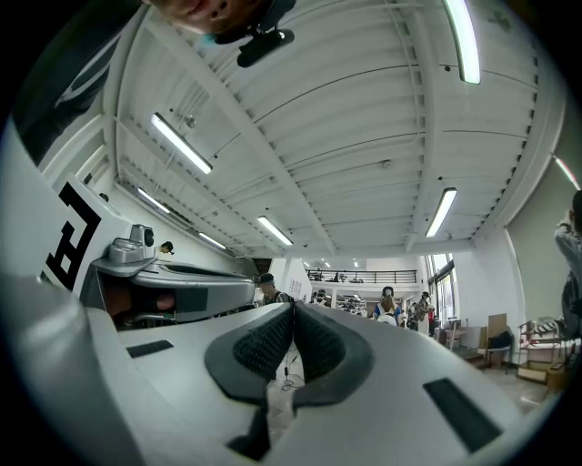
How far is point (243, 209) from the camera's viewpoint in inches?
154.61

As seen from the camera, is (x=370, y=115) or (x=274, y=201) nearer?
(x=370, y=115)

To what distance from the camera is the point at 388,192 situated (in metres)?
2.341

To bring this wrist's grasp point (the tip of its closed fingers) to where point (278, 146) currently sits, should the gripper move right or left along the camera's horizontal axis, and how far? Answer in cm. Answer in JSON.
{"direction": "left", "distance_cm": 24.9}

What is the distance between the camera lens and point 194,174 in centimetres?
293.8

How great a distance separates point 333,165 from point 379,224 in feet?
6.777

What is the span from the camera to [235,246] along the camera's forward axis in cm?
597.1

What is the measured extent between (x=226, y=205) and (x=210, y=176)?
108.8 centimetres

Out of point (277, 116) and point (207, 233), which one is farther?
point (207, 233)

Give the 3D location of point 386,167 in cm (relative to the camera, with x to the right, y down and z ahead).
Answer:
(155.2, -108.7, 195.1)

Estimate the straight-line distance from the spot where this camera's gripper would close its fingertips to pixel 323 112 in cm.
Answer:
222.5

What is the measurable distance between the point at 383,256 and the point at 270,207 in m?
3.798

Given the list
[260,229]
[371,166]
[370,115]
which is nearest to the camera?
[370,115]

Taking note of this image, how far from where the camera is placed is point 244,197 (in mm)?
3398

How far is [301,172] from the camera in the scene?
2456 millimetres

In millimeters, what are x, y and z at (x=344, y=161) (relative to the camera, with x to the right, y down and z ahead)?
(836, -1178, 2076)

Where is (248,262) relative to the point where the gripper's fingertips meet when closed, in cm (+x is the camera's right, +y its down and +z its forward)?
(-224.9, 145.9, 650.0)

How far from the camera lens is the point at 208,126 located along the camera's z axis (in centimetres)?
186.2

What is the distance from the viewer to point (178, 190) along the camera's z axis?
3646 millimetres

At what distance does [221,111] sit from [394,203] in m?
3.647

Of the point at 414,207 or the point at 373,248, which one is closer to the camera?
the point at 414,207

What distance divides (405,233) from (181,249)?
8.191 m

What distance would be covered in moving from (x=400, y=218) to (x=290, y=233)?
3211 millimetres

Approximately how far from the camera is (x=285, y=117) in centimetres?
166.3

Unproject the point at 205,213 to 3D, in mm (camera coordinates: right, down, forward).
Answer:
(-3247, -696, 4566)

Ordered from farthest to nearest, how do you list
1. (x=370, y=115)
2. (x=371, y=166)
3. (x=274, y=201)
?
1. (x=274, y=201)
2. (x=371, y=166)
3. (x=370, y=115)

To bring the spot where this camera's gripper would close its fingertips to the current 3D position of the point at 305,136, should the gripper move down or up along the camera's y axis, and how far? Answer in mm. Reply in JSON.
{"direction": "up", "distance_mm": 1520}
